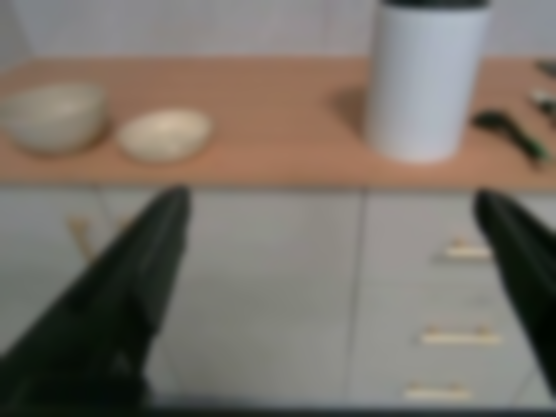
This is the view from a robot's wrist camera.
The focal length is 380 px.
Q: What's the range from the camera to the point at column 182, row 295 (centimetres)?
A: 71.5cm.
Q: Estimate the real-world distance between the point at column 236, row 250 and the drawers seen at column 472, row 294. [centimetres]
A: 40.9cm.
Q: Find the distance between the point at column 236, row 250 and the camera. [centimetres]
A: 61.7cm.
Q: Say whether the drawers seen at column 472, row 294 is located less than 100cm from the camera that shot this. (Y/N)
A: Y.
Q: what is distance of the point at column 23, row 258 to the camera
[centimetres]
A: 68.8cm.
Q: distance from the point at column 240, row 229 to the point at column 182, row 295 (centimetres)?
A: 21.8cm.
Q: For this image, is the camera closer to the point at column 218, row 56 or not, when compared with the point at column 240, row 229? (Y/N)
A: N.
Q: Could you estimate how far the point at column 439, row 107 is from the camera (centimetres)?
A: 44.8cm.
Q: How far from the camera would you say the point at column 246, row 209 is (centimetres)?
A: 55.6cm.
